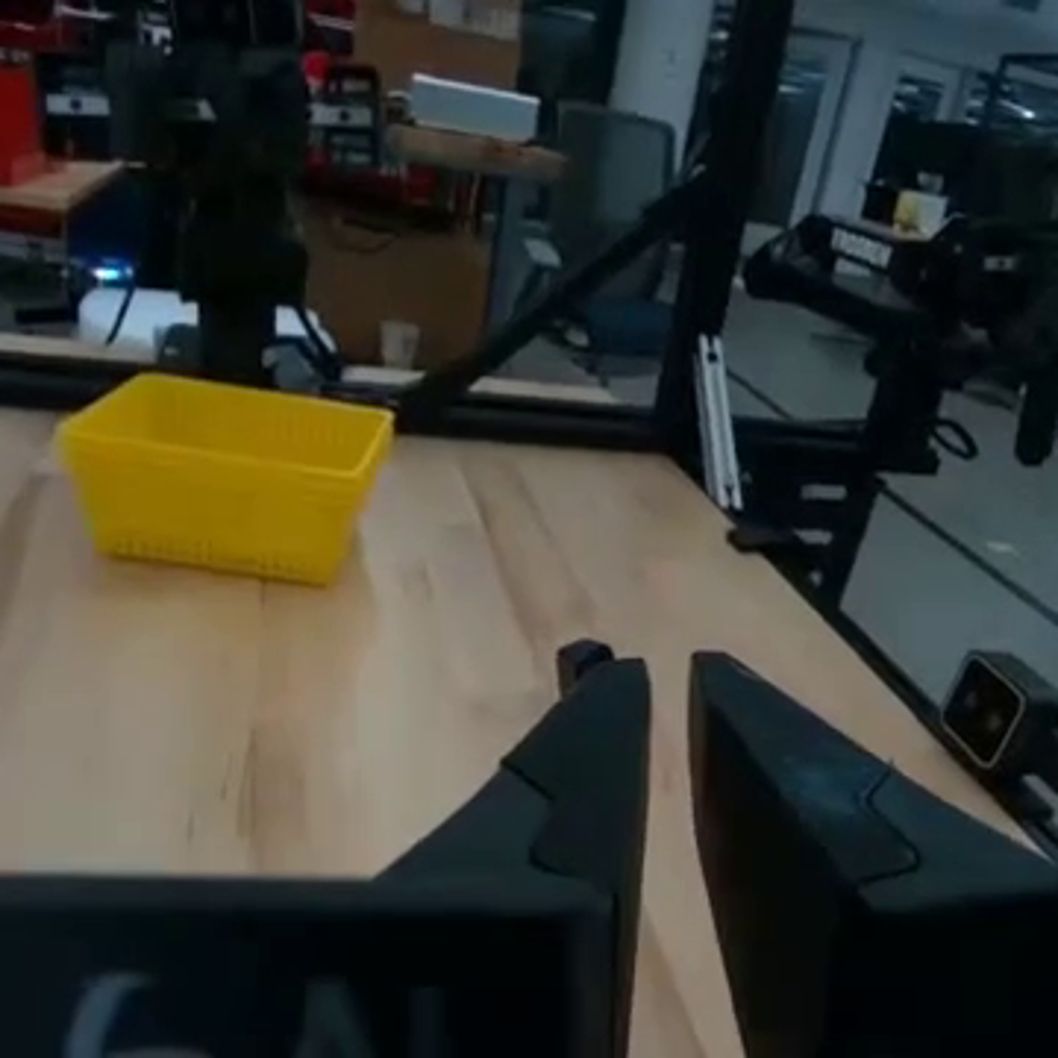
Please work out how wide the yellow basket is. (in cm)
15 cm.
Tell me how far into the scene the yellow basket sits, measured from the camera. (in cm)
48 cm.
